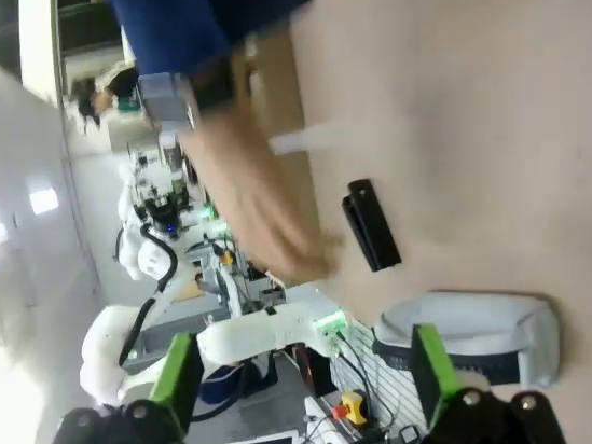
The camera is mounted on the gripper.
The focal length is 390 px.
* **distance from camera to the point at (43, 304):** 121in
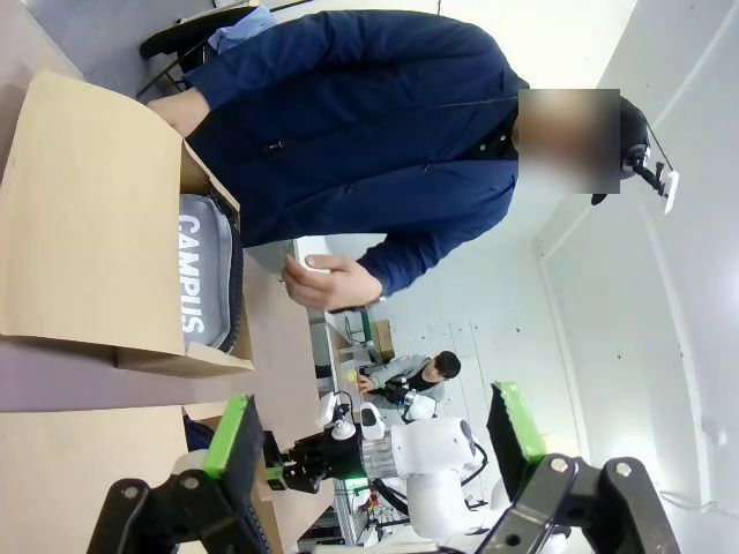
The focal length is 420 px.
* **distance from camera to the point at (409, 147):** 28in
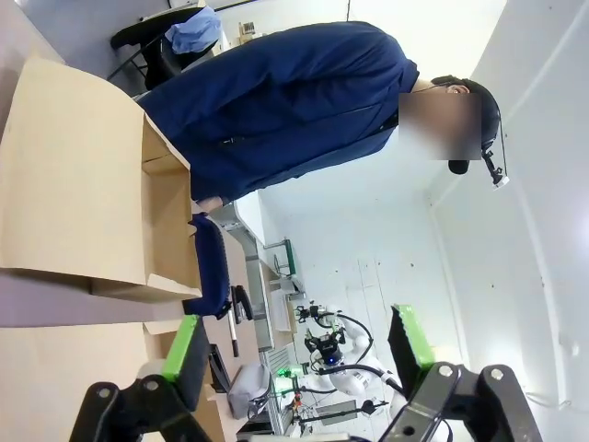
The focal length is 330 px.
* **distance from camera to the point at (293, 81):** 27in
